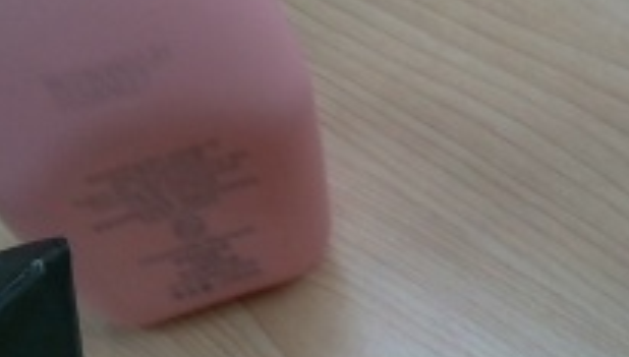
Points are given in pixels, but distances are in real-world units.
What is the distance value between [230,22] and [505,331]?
0.103m

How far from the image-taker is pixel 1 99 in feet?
0.376

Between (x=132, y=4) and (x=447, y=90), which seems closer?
(x=132, y=4)

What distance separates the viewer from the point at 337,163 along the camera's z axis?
204 millimetres

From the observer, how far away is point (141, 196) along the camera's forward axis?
132mm

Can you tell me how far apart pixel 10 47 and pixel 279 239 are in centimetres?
7.2

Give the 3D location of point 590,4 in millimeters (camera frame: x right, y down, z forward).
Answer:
(98, -61, 234)

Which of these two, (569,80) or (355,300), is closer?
(355,300)

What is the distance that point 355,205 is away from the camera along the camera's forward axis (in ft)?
0.635

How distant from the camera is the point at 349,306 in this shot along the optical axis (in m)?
0.174

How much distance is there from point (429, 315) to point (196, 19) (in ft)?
0.319

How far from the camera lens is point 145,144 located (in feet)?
0.402

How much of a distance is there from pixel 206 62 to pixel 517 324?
0.337 ft

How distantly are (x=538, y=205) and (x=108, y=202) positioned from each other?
117mm

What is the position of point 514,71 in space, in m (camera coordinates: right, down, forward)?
(0.066, -0.035, 0.218)

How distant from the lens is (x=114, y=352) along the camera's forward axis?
17.5 centimetres

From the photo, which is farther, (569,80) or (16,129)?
(569,80)

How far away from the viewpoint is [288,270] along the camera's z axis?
0.556 feet

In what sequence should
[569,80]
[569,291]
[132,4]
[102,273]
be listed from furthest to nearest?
[569,80] → [569,291] → [102,273] → [132,4]

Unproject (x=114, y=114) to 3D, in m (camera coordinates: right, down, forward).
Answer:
(-0.034, -0.011, 0.117)

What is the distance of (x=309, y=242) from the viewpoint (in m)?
0.166

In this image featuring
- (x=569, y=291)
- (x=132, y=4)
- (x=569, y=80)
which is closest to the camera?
(x=132, y=4)

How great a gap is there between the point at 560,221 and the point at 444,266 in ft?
0.117
